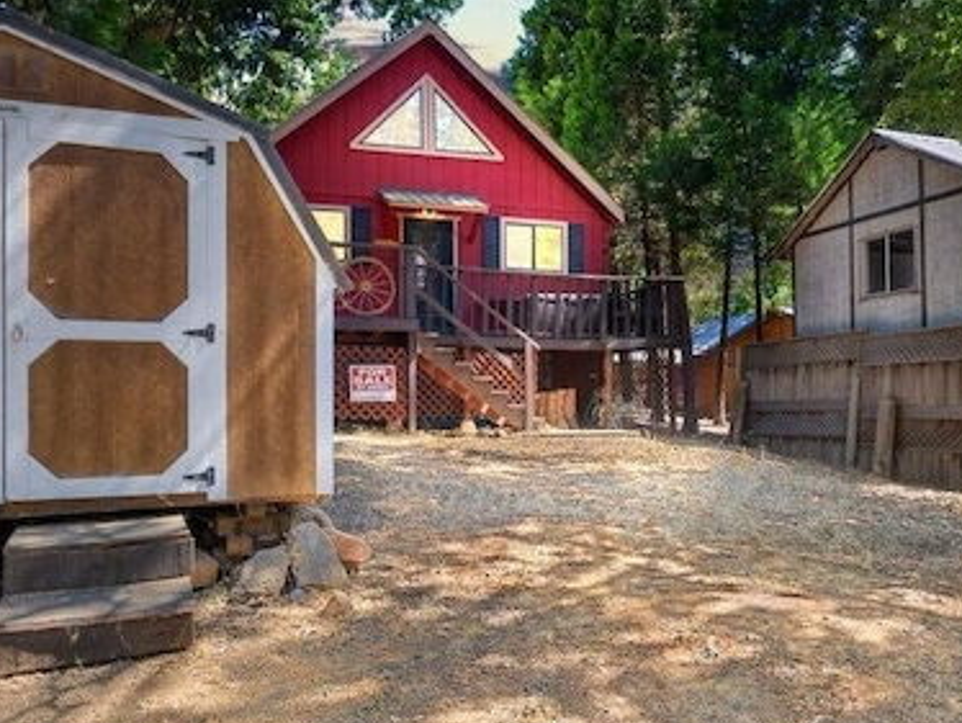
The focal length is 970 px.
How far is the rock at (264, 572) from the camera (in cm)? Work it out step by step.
Edges: (235, 574), (290, 574)
Real span ≈ 29.9 cm
Span in pixels = 290 - 235 = 55 px
Distance = focal length * real span / span in pixels = 970 * 29.9 / 55 = 527.3 cm
